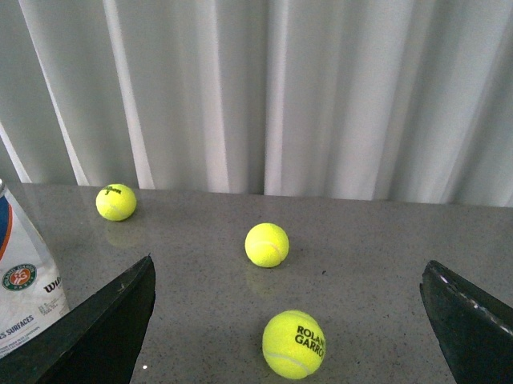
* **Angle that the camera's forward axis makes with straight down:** 61°
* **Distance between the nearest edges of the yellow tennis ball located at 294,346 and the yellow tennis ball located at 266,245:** 12.1 cm
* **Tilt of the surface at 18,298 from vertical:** 10°
